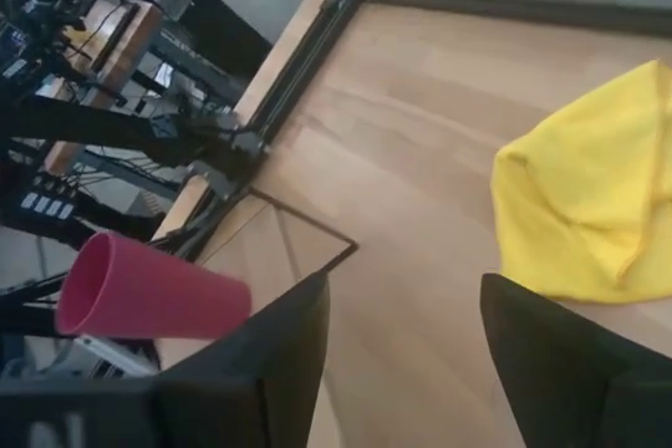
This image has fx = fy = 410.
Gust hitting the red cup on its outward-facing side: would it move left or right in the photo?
Right.
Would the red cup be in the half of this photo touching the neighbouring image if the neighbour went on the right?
No.
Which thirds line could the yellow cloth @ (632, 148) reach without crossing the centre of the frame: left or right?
Right.
